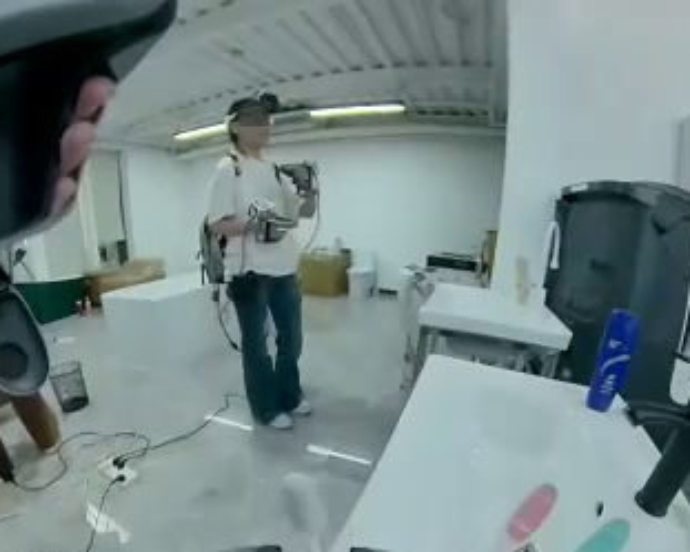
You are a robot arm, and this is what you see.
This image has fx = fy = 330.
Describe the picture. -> A person in a white T-shirt and jeans stands in a bright white room holding handheld devices, with white tables, a dark bin and cables on the floor around them.
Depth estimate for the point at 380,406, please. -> About 192 cm
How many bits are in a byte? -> Eight bits
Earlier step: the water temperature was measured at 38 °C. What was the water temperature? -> The water temperature was 38 °C.
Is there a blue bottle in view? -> Yes, there is.
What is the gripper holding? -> The gripper does not appear to be holding anything.
